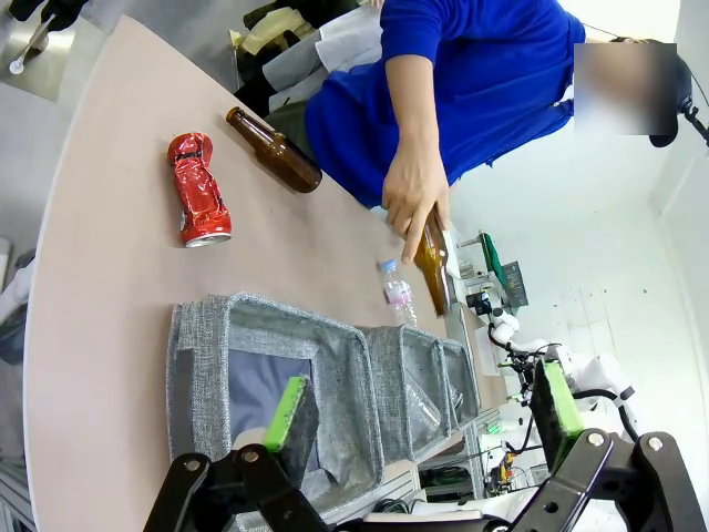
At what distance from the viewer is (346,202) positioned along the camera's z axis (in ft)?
2.763

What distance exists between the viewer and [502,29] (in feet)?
2.067

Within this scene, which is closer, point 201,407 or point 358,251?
point 201,407

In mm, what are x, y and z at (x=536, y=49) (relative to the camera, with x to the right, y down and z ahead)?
(363, -443, 658)

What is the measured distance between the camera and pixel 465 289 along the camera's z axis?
2299mm

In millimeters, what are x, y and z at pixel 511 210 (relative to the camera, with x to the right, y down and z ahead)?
(1338, -529, 3232)

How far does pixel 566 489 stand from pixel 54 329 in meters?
0.337

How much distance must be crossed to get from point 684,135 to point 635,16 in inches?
37.98

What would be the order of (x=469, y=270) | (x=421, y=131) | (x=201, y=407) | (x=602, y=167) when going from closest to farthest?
(x=201, y=407), (x=421, y=131), (x=469, y=270), (x=602, y=167)

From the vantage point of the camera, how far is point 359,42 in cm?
113.6

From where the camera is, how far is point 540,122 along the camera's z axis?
79.2 cm

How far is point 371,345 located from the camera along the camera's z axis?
2.023 ft

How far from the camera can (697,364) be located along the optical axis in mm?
2628

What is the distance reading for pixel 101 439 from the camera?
0.262 m

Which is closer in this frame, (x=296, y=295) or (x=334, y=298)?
(x=296, y=295)

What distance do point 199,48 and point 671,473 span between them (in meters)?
1.988

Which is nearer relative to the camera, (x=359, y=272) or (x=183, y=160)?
(x=183, y=160)

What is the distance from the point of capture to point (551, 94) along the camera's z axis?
0.739 m

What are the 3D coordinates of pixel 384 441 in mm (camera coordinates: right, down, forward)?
(45, 253, 564)

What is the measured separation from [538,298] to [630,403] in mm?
2850

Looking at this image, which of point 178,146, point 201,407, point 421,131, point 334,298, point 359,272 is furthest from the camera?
point 359,272

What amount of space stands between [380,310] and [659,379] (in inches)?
136.14

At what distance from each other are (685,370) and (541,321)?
5.073ft
